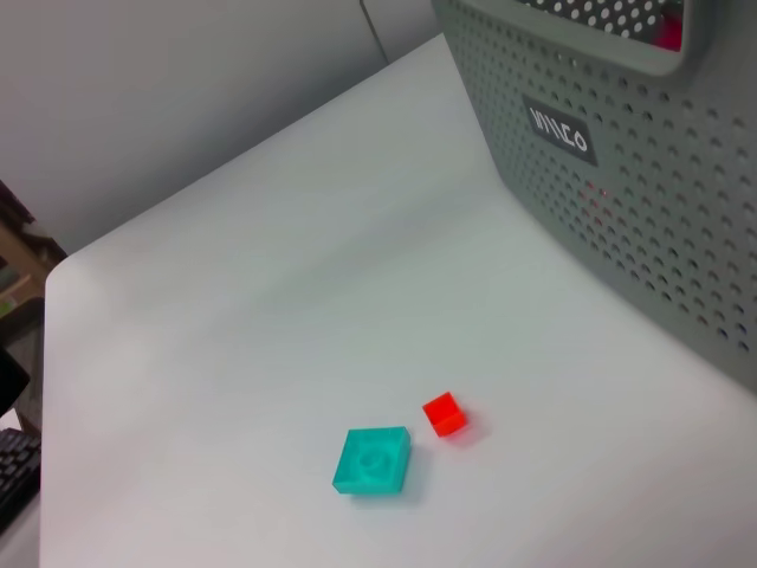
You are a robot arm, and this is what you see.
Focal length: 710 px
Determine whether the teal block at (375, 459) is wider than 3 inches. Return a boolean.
false
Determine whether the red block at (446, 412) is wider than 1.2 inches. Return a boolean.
false
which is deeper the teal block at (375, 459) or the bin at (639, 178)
the teal block
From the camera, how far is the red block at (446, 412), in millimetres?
340 millimetres
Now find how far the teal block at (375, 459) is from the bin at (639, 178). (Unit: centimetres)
17 centimetres
